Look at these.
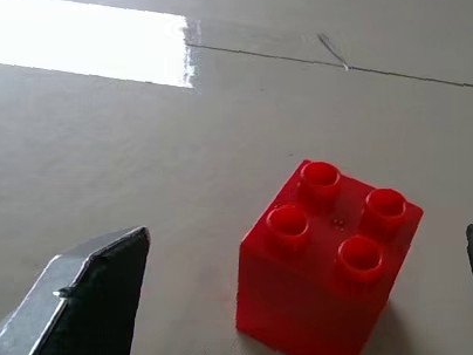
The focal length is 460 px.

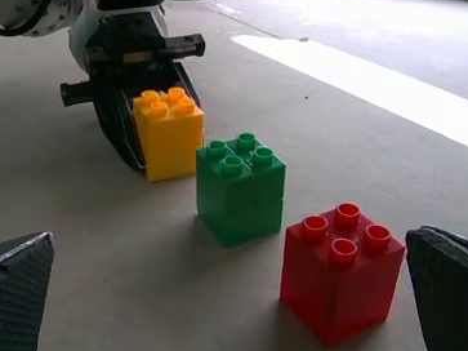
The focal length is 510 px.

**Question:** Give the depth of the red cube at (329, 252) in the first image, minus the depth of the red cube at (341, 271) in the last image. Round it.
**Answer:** -7 cm

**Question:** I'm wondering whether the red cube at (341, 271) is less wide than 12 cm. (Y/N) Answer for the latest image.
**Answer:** Y

